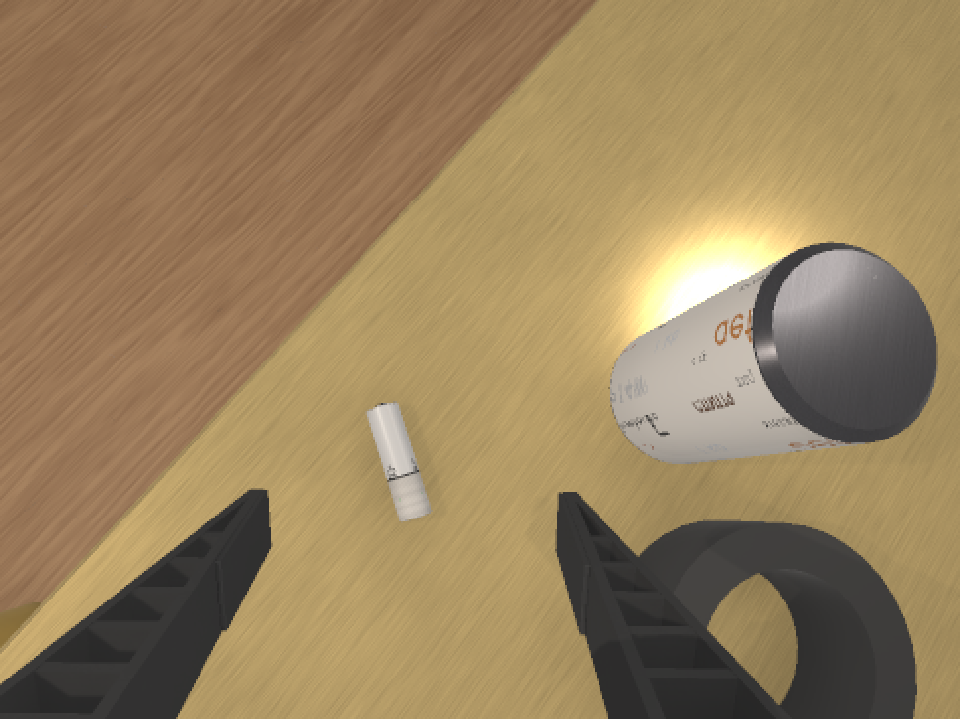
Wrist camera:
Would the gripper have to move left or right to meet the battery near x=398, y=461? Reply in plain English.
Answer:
The answer is left.
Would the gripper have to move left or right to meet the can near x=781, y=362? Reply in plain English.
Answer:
The answer is right.
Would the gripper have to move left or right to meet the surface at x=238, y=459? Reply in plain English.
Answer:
The answer is left.
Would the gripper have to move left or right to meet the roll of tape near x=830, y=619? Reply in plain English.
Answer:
The answer is right.
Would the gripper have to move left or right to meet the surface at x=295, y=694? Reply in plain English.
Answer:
The answer is left.
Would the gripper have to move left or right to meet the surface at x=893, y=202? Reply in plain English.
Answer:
The answer is right.
